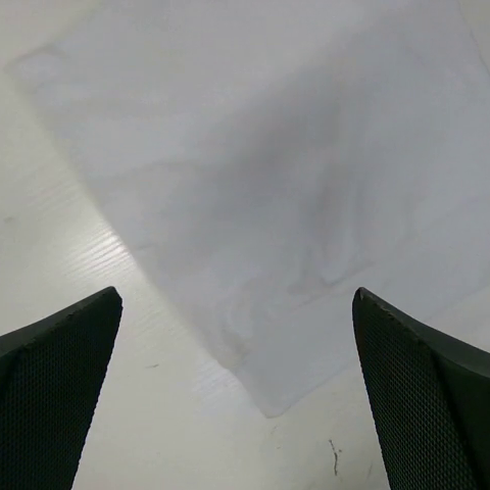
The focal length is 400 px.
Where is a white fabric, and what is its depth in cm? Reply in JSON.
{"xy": [285, 155], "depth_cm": 31.5}
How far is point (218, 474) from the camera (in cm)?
37.9
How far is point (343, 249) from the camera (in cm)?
33.4
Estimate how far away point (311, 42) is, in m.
0.297
